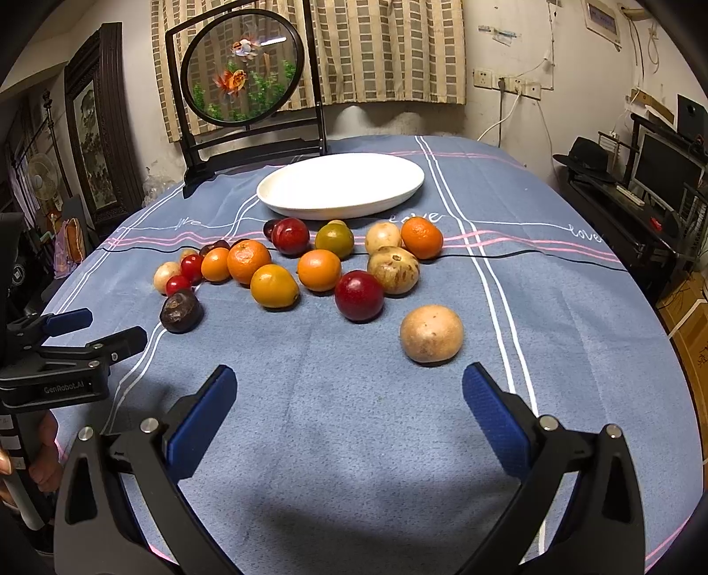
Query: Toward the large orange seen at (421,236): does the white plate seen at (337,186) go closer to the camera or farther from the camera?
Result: closer
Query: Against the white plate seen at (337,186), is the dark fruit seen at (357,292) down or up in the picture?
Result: down
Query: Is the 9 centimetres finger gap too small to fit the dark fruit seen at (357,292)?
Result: no
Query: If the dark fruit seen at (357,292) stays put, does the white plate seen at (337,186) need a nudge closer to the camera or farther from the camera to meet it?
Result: closer
